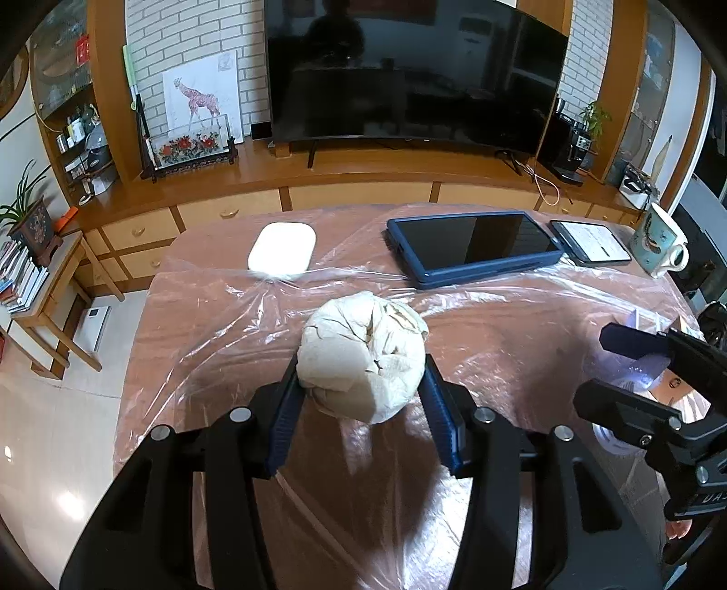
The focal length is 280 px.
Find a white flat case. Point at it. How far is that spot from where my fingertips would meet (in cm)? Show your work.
Where the fingertips would meet: pixel (360, 369), depth: about 13.1 cm
White flat case: pixel (281, 249), depth: about 18.8 cm
Forward = object depth - fingertip depth = 18.8 - 13.1 = 5.7 cm
Right of the fingertips: about -5.6 cm
Down from the fingertips: about -6.8 cm
Distance = sqrt(forward^2 + right^2 + down^2) = sqrt(5.7^2 + (-5.6)^2 + (-6.8)^2) = 10.5 cm
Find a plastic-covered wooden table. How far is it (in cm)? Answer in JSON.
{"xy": [522, 326], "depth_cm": 17.7}
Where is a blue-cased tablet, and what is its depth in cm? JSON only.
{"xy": [473, 248], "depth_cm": 19.9}
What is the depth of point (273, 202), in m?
0.964
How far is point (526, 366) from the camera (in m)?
0.157
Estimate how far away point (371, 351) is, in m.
0.107
